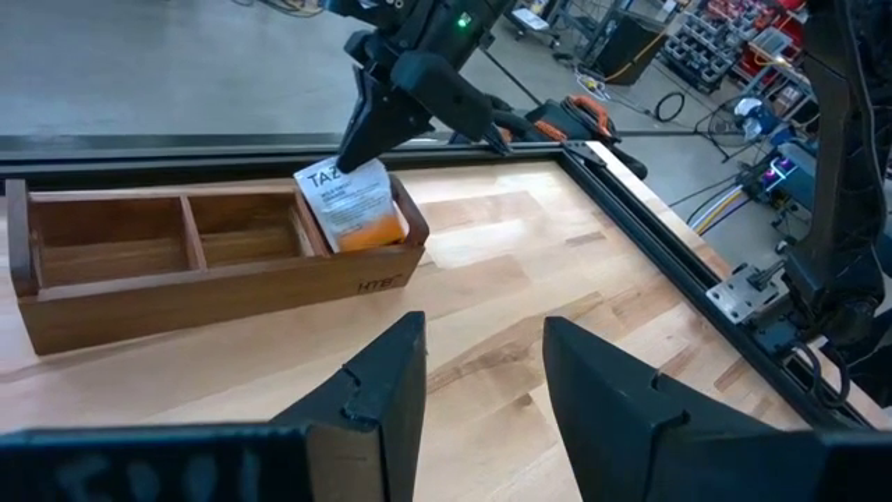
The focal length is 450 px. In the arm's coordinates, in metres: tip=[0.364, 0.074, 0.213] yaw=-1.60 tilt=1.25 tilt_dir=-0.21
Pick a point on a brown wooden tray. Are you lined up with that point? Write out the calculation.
Brown wooden tray: at (169, 279)
Spot straight below the gripper: below the image
Offset right in the image ≈ -0.106 m
Offset up in the image ≈ 0.111 m
Image right, in the arm's axes = (cos(yaw), sin(yaw)) = (cos(-1.60), sin(-1.60)) = (-0.029, -1.000)
Image up, in the arm's axes = (-sin(yaw), cos(yaw)) = (1.000, -0.029)
Move = offset right × image right + offset up × image up = -0.106 × (-0.029, -1.000) + 0.111 × (1.000, -0.029) = (0.114, 0.103) m
Target = tip + move = (0.364, 0.074) + (0.114, 0.103) = (0.478, 0.177) m
Distance to move = √(0.114² + 0.103²) = 0.154 m
Lined up (within 0.02 m)? 0.154 ≥ 0.02, so no
